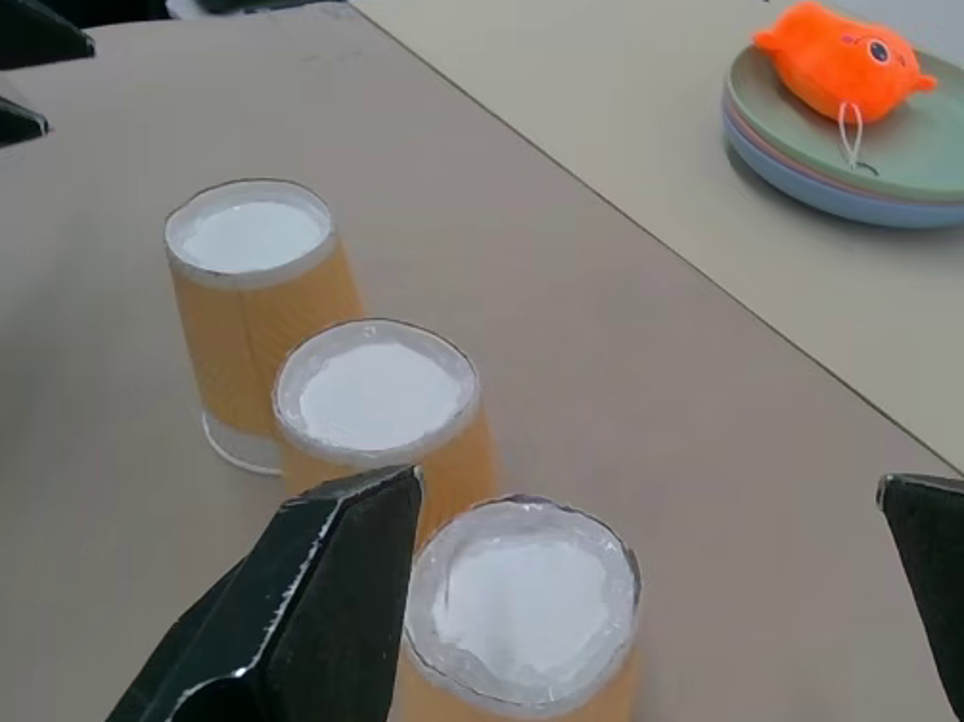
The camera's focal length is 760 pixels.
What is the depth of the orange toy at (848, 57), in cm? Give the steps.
Real size ≈ 7.2 cm
Endpoints: (797, 95), (887, 29)
Apparent size = √((887 - 797)² + (95 - 29)²) = 112 px
Depth = focal length · real size / apparent size = 760 · 7.2 / 112 = 48.9 cm
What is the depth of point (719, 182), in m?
0.45
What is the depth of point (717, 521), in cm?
28.8
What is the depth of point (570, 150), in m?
0.46
